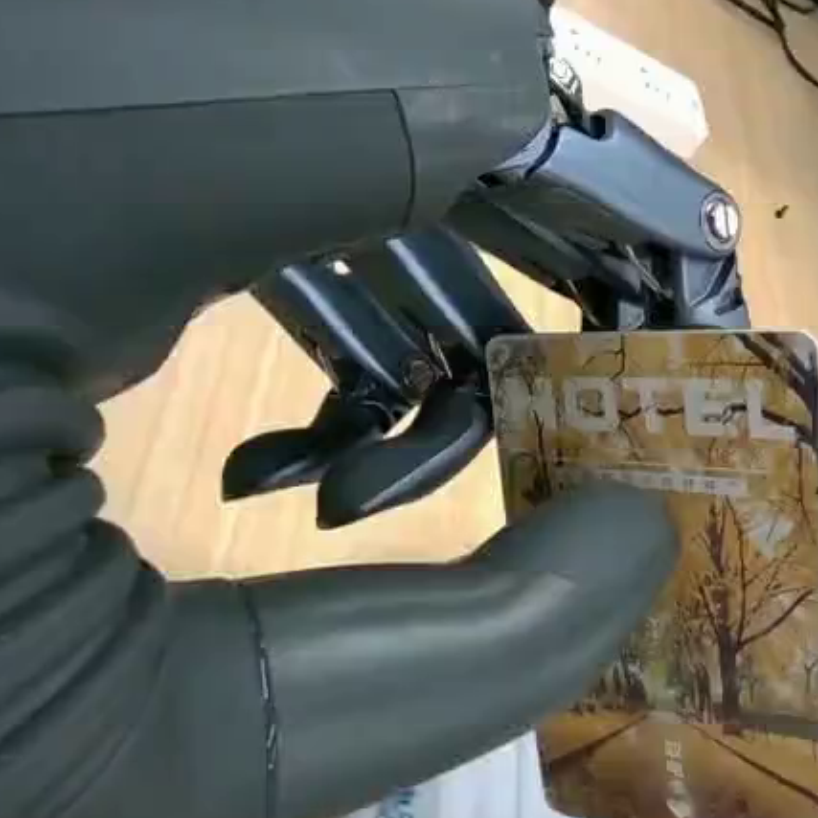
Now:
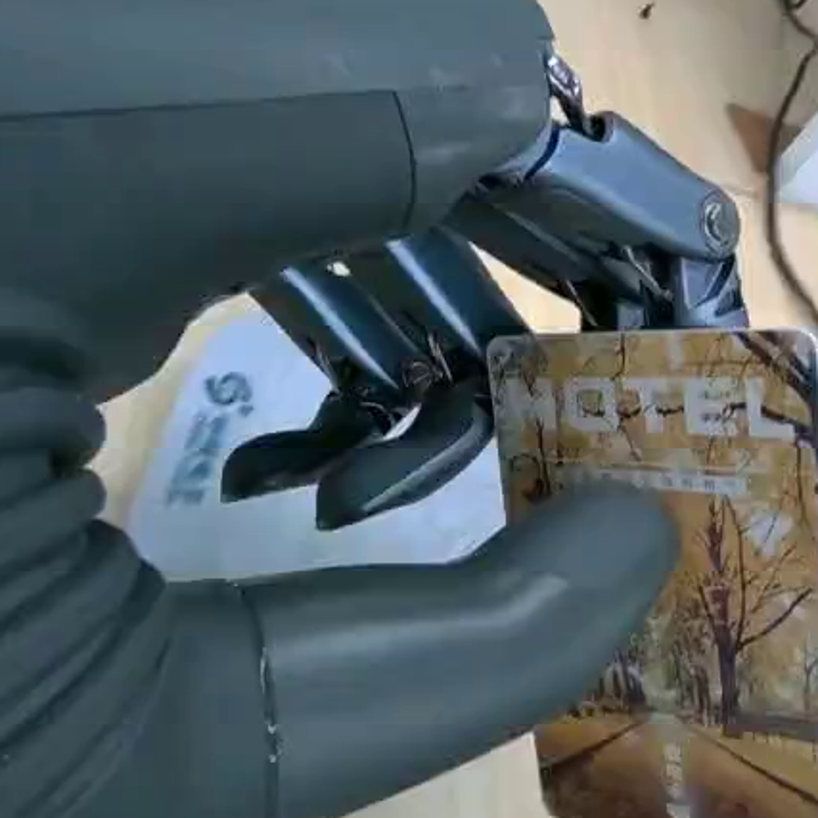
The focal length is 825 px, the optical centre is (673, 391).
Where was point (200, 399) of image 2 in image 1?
hidden
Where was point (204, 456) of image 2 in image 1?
hidden
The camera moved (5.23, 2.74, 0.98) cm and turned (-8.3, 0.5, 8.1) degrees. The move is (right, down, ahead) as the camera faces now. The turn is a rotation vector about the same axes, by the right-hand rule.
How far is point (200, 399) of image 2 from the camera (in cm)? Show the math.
Same point in image 1: hidden, so can't triangulate
Depth by eye ≈ 19.4 cm
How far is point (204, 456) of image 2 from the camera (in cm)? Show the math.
Same point in image 1: hidden, so can't triangulate
Depth by eye ≈ 18.7 cm
